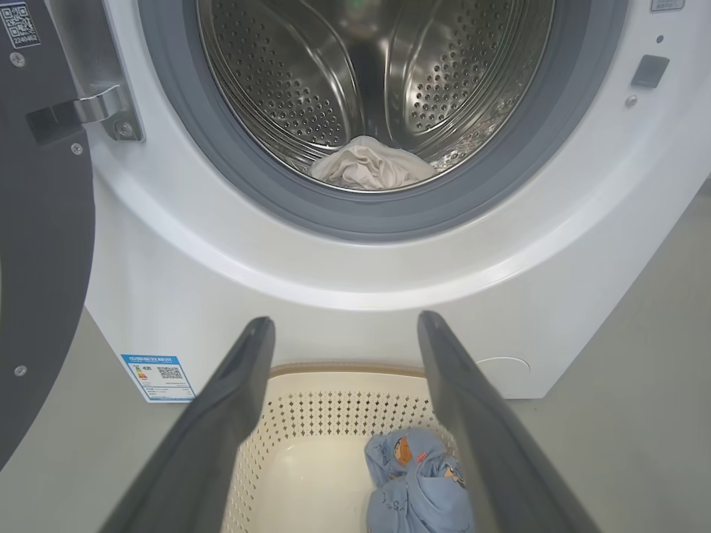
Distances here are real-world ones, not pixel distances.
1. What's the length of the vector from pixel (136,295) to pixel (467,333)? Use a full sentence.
The direct distance between pixel (136,295) and pixel (467,333) works out to 35.6 cm.
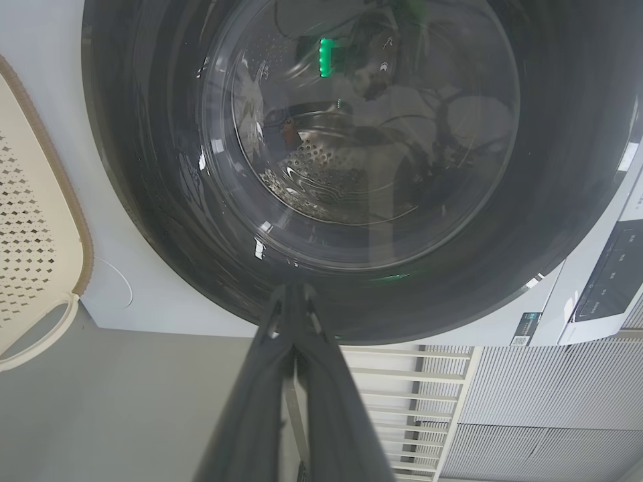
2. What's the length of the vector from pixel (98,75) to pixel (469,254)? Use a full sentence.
The direct distance between pixel (98,75) and pixel (469,254) works out to 38.3 cm.
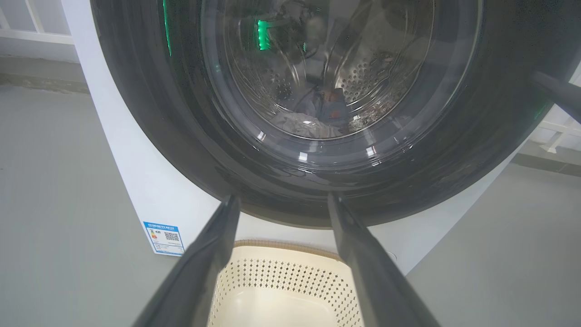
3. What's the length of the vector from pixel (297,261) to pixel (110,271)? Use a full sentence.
The direct distance between pixel (297,261) and pixel (110,271) works out to 39.5 cm.
